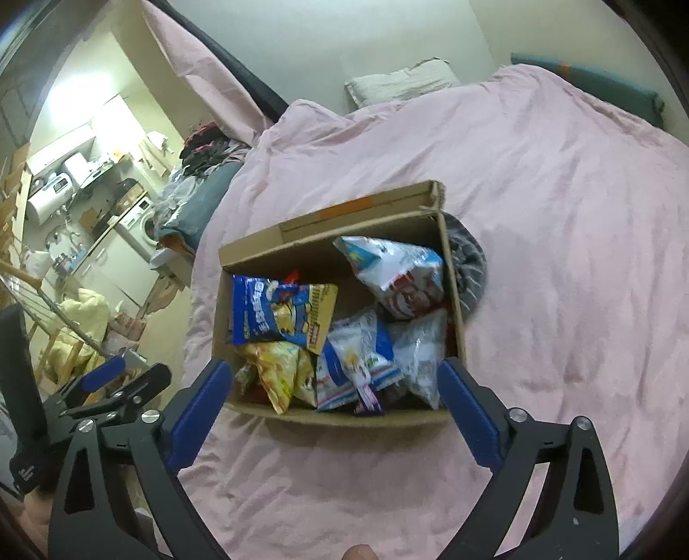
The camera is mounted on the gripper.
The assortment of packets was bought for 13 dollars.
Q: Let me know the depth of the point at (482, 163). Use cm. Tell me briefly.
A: I'd estimate 45.5 centimeters.
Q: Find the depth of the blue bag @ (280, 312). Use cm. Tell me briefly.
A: Somewhere near 27.9 centimeters.
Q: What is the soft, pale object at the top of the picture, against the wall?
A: A pillow
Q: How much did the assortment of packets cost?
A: 13 dollars
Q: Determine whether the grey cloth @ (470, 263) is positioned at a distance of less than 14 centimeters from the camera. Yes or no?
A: No.
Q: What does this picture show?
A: An open cardboard box of packaged snacks sits on a bed with a pink cover, with blue-padded gripper jaws in front and a cluttered room with a washing machine behind.
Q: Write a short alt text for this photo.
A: A gripper reaches toward an open box of colourful packets on a bed.
